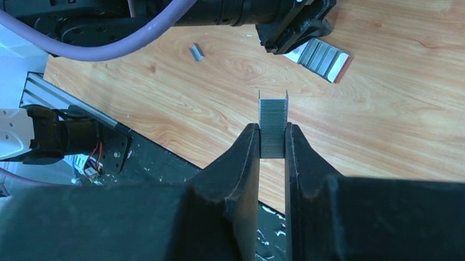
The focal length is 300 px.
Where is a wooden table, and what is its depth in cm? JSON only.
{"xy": [463, 69], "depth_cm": 30.2}
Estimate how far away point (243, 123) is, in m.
0.420
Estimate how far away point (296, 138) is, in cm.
11.6
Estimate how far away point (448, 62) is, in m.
0.309
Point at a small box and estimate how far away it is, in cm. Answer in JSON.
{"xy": [324, 60], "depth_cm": 36.5}
